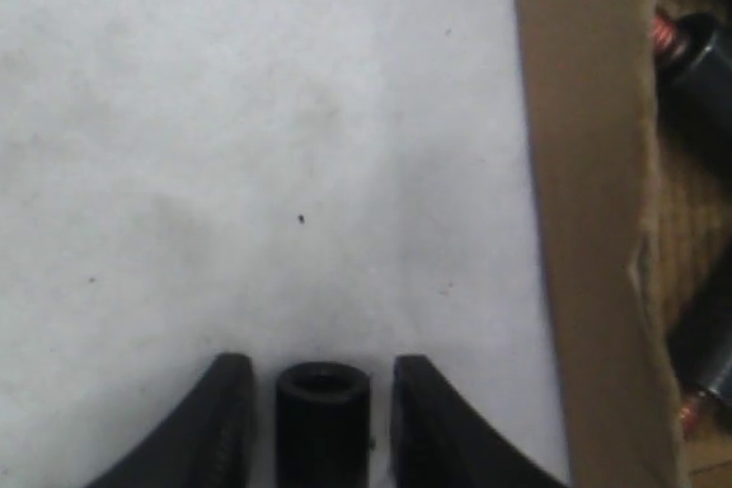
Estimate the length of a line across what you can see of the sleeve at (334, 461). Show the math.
True span ≈ 1.7 cm
Endpoints: (275, 461), (369, 461)
Span in the image = 369 − 275 = 94 px
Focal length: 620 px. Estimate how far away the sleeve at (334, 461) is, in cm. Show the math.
Distance from the camera = focal length × true span / span in the image = 620 × 1.7 / 94 = 11.2 cm
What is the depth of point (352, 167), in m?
0.118
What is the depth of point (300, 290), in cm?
12.0
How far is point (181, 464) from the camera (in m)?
0.079
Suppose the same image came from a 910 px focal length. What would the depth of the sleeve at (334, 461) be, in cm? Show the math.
Distance from the camera = focal length × true span / span in the image = 910 × 1.7 / 94 = 16.5 cm
